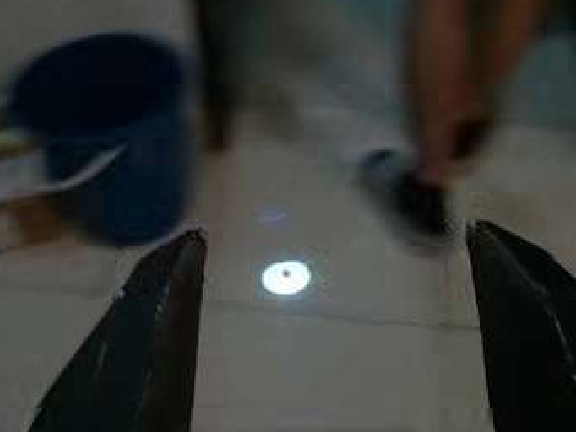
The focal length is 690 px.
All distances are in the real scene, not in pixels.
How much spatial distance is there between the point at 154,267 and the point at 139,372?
2.1 centimetres

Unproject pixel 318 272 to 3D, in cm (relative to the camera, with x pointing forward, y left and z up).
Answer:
(110.7, -4.9, -8.8)

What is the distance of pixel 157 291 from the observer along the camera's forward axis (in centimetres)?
8.8

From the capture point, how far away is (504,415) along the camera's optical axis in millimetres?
93

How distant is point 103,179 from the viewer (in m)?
1.00

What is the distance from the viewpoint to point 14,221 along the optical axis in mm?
1088

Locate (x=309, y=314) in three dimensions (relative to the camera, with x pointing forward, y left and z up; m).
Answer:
(1.055, -0.033, -0.146)

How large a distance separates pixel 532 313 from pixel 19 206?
1.08m

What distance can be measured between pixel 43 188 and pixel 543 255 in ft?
3.36

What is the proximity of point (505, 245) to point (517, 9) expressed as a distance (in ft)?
3.37

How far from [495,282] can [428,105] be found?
98.6 centimetres

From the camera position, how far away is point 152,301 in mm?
86

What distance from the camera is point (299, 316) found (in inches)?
41.44

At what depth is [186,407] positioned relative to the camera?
0.09m

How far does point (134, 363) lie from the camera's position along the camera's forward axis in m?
0.08

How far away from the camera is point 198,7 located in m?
1.08

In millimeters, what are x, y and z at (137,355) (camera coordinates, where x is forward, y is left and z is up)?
(80, 17, -16)

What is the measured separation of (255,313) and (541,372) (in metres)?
0.98
